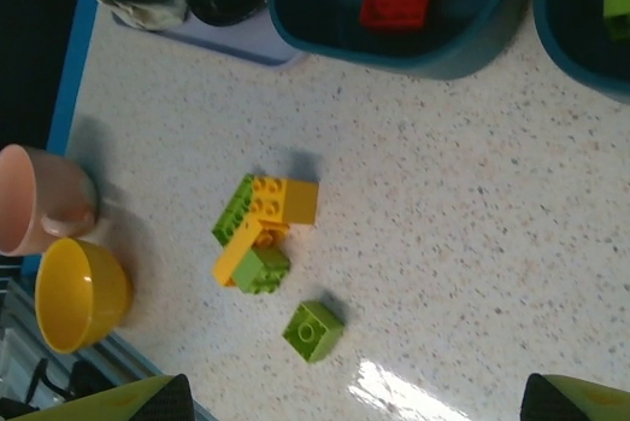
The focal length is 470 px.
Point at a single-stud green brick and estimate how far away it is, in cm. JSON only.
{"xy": [315, 329], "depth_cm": 33.3}
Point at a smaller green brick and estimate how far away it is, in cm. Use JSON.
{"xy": [234, 212], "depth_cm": 39.7}
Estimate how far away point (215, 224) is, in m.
0.405
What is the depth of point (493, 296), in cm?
28.6
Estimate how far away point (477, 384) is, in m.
0.288
